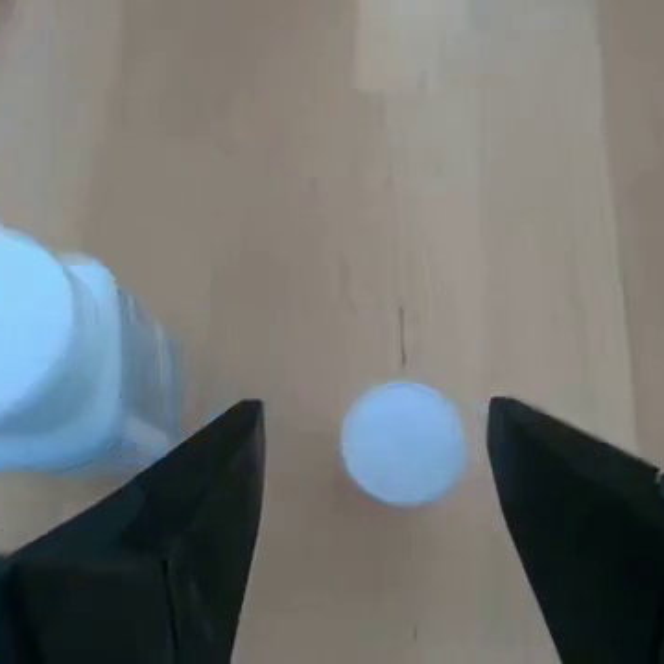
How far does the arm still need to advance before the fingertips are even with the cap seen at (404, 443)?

13 millimeters ahead.

